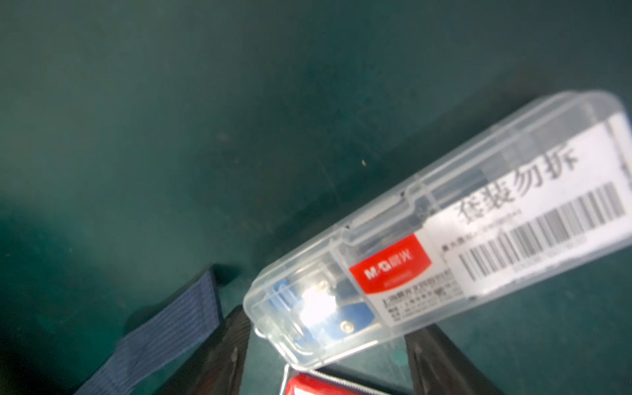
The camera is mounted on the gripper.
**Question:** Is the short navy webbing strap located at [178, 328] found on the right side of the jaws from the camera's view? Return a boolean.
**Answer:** false

